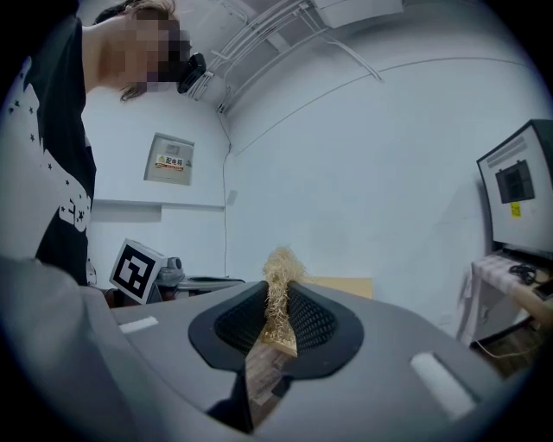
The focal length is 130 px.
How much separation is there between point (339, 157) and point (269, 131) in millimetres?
791

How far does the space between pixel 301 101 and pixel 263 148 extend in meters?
0.57

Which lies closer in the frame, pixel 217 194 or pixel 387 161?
pixel 387 161

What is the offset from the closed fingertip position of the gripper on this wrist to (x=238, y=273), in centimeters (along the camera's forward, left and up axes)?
(133.8, 46.8, -58.8)

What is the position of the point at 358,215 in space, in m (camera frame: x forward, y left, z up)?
(0.705, -0.476, 0.023)

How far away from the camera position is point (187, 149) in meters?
1.20

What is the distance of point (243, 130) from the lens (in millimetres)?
1438

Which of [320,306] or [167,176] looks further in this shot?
[167,176]

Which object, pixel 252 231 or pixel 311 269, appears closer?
pixel 311 269

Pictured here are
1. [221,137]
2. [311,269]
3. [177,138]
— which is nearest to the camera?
[311,269]

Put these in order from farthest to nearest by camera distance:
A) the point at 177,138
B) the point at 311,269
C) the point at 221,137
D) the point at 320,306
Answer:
the point at 221,137
the point at 177,138
the point at 311,269
the point at 320,306

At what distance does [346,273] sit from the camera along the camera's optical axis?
28.79 inches

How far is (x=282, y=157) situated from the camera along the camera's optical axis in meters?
1.07

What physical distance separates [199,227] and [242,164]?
850 mm

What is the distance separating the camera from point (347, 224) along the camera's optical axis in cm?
74.5

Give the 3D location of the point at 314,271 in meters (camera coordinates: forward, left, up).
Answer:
(0.874, -0.256, -0.373)

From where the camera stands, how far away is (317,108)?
0.84 meters

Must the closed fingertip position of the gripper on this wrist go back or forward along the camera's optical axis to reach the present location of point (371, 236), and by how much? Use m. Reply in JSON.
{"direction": "forward", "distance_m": 0.544}

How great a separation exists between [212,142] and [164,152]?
1.980 ft

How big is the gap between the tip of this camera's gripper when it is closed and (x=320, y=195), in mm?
835

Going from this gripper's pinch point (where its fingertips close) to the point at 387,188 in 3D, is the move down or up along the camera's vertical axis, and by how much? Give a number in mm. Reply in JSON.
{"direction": "up", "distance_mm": 224}

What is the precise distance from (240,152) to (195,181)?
24.87 inches

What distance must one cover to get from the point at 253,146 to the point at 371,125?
1.13 metres

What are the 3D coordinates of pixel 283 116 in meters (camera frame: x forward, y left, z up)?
(1.048, -0.054, 0.982)

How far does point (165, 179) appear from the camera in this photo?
39.78 inches

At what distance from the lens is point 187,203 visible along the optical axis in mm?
1145

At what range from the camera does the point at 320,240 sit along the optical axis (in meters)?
0.85
